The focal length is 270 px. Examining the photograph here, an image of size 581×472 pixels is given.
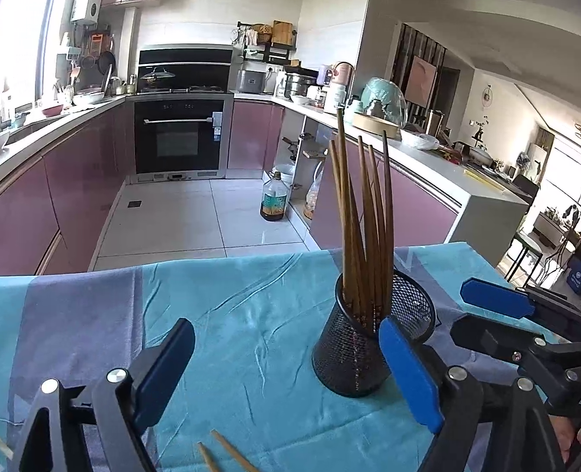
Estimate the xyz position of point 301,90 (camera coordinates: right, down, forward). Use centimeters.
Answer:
(8.5, -111.4, 182.7)

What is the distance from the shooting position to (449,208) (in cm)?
68.4

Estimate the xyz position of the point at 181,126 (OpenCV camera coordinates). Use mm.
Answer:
(-892, -917, 1943)

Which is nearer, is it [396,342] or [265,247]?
[396,342]

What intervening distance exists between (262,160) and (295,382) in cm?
234.1

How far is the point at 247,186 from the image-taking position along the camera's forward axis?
7.574 feet

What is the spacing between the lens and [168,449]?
0.465 ft

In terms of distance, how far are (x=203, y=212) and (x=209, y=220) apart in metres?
0.121

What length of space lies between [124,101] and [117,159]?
48.2 cm

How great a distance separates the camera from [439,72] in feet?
9.985

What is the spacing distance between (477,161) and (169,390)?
2.565 meters

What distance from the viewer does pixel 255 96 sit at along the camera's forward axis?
2.020 metres

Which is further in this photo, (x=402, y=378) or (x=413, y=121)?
(x=413, y=121)

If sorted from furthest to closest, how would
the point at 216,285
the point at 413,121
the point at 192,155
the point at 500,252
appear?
the point at 413,121
the point at 192,155
the point at 500,252
the point at 216,285

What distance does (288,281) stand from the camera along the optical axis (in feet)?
1.089

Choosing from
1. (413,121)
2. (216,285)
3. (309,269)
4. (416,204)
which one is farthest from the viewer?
(413,121)

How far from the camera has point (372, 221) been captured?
0.722 feet

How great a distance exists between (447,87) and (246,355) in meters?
4.731

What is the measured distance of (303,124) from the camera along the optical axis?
5.501ft

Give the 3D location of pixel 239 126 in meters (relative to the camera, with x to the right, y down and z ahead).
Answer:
(-0.429, -0.942, 2.117)

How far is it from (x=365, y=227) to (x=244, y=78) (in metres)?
2.255

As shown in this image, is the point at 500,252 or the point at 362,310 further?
the point at 500,252

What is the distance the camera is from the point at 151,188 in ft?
6.631
